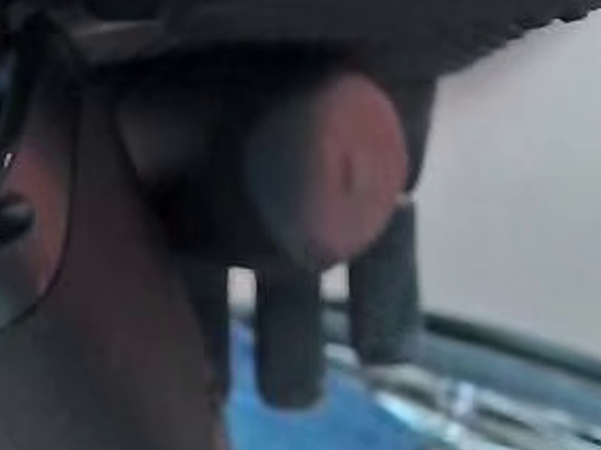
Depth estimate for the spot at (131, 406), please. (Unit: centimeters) 7.3
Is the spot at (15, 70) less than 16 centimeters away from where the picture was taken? yes
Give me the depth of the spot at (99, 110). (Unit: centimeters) 7.5
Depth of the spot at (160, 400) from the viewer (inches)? 3.0
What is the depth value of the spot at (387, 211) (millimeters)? 97
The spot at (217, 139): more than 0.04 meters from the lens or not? yes
